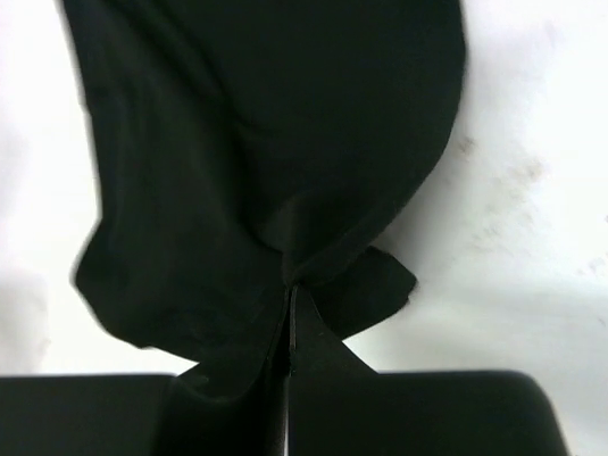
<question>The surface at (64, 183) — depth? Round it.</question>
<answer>Roughly 44 cm</answer>
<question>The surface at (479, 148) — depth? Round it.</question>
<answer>Roughly 21 cm</answer>
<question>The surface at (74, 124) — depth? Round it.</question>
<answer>Roughly 43 cm</answer>
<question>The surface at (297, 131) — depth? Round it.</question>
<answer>Roughly 25 cm</answer>
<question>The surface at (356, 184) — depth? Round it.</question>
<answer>Roughly 23 cm</answer>
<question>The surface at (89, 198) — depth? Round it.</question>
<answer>Roughly 41 cm</answer>
